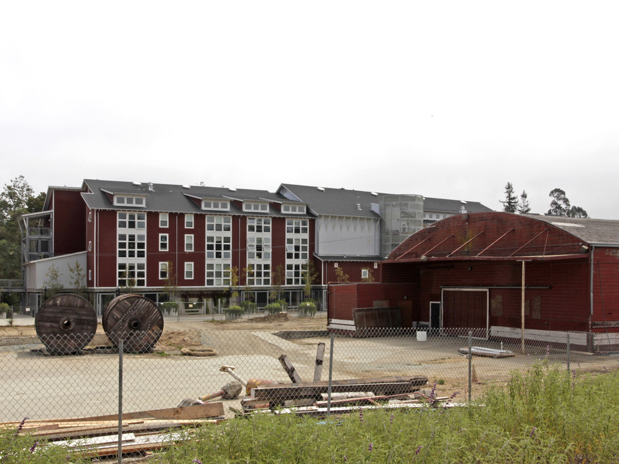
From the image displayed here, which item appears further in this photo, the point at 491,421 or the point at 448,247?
the point at 448,247

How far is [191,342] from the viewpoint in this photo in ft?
90.3

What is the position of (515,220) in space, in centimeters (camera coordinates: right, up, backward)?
(1027, 56, -2761)

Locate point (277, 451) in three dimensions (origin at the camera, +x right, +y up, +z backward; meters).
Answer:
(-0.35, -2.39, -5.99)

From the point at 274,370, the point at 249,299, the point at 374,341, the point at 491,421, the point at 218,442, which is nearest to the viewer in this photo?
the point at 218,442

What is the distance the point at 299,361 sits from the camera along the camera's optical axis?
2203 cm

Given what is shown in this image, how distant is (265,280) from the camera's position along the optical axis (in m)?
57.5

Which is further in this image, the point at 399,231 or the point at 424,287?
the point at 399,231

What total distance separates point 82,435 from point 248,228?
49048 millimetres

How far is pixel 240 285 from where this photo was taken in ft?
184

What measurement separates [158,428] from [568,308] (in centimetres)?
2097

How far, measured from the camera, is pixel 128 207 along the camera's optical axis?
50876 mm

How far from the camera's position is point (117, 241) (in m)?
50.1

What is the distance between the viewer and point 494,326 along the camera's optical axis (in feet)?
92.2

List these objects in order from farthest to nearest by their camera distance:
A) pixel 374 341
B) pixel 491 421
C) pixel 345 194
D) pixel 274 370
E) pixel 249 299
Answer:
pixel 345 194 > pixel 249 299 > pixel 374 341 > pixel 274 370 > pixel 491 421

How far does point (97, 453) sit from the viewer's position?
7189 mm

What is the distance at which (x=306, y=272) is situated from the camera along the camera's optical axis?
57155 millimetres

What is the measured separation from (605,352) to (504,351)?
424 centimetres

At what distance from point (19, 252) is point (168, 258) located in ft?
95.2

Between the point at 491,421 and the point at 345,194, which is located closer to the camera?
the point at 491,421

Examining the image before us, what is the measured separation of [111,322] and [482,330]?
680 inches

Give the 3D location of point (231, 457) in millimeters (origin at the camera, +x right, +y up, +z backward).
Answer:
(-834, -2425, -5914)

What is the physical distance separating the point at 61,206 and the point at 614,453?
5735 cm
